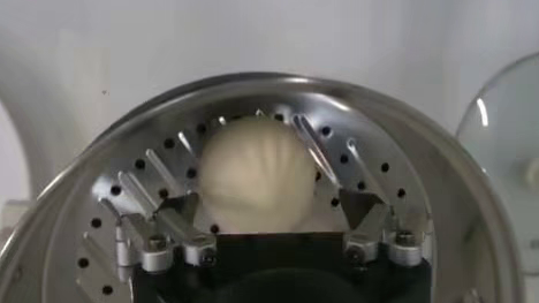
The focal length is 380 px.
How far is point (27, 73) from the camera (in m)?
0.361
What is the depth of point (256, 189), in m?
0.215
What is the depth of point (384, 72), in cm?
43.1
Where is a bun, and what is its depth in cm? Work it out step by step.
Position in the image: (256, 176)
Edges: (198, 175), (316, 175)
Size in the image = 316 - 198 = 118 px
Actual size ≈ 7.2 cm
Depth = focal length · actual size / size in the image = 380 · 7.2 / 118 = 23.2 cm
